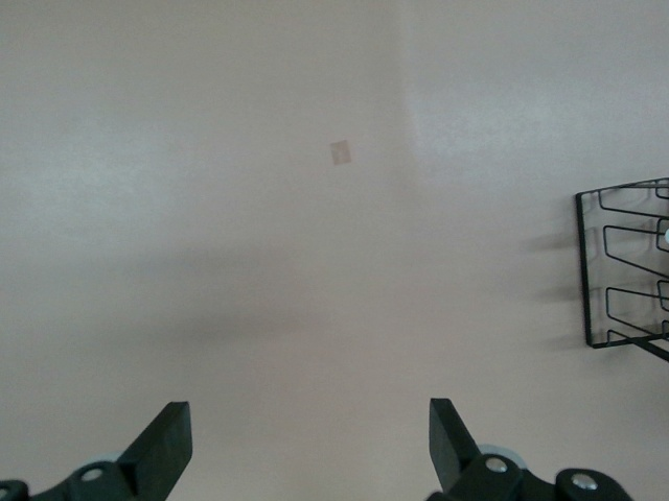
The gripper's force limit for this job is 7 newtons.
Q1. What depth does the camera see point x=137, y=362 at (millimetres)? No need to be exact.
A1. Roughly 602 mm from the viewpoint.

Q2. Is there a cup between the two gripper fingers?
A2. No, there is no cup between them.

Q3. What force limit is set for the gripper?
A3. 7 newtons.

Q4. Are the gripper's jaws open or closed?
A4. Open.

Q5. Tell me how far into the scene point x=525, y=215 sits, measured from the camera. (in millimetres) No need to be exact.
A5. The depth is 557 mm.

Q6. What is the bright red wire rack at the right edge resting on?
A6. The rack is black, on a pale surface.

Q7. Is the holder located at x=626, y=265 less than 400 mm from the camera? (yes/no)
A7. no

